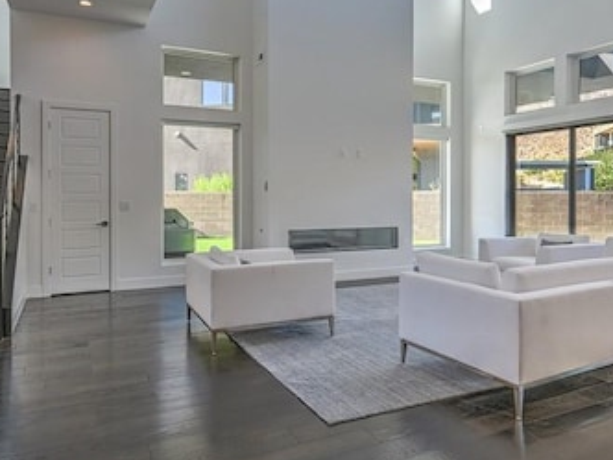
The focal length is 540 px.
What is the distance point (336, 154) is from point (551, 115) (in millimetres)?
3229

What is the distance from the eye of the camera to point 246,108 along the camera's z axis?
7829mm

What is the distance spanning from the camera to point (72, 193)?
6.84m

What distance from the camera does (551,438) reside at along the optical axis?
2.87 metres

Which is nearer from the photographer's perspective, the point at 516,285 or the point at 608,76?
the point at 516,285

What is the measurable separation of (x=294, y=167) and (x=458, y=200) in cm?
365

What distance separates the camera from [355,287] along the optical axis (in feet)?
24.2

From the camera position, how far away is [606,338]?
348cm

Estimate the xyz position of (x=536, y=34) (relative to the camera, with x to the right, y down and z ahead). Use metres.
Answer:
(3.51, -2.99, 7.95)

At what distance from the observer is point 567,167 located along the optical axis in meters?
7.82

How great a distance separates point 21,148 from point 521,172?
7.14 m

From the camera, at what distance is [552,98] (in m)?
7.88

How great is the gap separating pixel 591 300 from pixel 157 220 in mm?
5501

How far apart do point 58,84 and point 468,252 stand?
6926mm

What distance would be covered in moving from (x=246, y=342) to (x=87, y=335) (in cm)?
146

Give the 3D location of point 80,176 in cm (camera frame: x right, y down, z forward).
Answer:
(-281, -69, 687)

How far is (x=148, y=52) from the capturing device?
713 cm

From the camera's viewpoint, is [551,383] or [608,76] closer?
[551,383]

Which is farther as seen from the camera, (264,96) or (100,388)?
(264,96)

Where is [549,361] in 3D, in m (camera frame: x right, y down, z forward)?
(1.44, 0.77, 3.22)

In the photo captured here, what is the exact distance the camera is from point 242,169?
26.0 feet
